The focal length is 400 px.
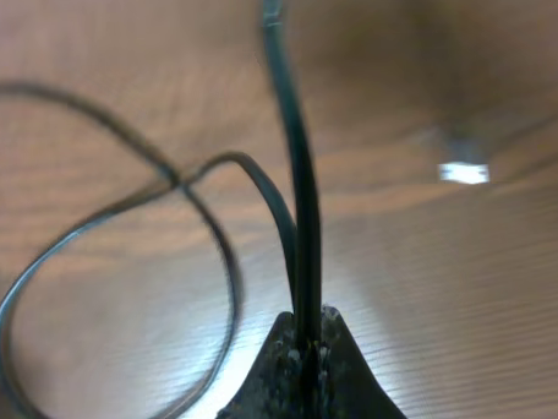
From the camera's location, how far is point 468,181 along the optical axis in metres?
0.247

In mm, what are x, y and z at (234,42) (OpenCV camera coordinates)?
(-29, -109, 259)

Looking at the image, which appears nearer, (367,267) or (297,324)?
(297,324)

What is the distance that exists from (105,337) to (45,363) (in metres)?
0.046

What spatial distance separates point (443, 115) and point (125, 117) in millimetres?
207

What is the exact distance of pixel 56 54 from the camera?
27.0cm

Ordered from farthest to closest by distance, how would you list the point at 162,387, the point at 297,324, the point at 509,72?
1. the point at 162,387
2. the point at 509,72
3. the point at 297,324

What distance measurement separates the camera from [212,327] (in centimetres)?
26.3

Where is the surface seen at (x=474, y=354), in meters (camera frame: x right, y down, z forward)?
(0.126, 0.093, 0.248)

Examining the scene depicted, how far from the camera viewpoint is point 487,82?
0.244 metres

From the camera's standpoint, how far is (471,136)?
246 millimetres

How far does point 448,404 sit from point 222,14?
11.52 inches

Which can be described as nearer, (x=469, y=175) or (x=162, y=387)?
(x=469, y=175)

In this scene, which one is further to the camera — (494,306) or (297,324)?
(494,306)

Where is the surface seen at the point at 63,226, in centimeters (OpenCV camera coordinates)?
(-14.4, 1.1, 27.1)

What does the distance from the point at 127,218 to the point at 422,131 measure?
20.0 centimetres

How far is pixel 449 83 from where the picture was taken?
247 millimetres

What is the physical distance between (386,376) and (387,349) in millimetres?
18

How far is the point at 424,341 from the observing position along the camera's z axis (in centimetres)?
25.1

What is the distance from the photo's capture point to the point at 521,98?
243 millimetres

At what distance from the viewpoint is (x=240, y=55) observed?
0.258 meters

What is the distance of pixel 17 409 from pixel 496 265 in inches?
13.08

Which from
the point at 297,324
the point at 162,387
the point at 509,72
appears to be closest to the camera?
the point at 297,324
